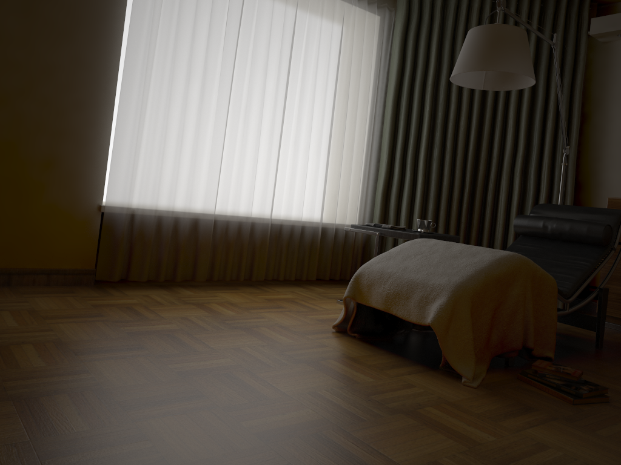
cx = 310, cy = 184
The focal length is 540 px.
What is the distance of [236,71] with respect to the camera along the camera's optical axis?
3.61 meters

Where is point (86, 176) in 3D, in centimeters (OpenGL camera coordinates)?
(-131, 5, -312)

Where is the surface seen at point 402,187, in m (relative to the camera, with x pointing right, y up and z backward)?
(0.75, -0.02, -4.39)

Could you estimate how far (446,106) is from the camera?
4319mm

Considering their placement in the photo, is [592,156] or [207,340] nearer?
[207,340]

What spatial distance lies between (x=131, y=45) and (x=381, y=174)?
2.18m

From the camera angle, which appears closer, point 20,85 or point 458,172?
point 20,85

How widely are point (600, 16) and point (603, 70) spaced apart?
0.46 meters

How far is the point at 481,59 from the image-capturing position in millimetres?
2790

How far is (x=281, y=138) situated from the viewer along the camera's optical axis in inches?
151

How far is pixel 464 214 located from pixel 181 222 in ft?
7.34

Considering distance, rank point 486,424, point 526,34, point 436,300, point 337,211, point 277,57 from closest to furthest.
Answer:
point 486,424
point 436,300
point 526,34
point 277,57
point 337,211

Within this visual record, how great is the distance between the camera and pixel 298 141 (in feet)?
12.9

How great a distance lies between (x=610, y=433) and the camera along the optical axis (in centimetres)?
176

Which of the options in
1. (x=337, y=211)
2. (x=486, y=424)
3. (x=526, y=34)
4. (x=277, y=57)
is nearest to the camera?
(x=486, y=424)

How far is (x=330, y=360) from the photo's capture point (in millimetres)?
2213

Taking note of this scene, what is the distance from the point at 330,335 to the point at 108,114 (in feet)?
5.98

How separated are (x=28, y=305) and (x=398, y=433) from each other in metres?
1.88

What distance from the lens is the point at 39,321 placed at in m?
2.30

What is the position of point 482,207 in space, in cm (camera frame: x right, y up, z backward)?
(141, -19, -438)

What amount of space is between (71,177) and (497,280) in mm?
2353

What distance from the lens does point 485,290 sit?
7.50 ft

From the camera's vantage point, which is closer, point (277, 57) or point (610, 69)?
point (277, 57)
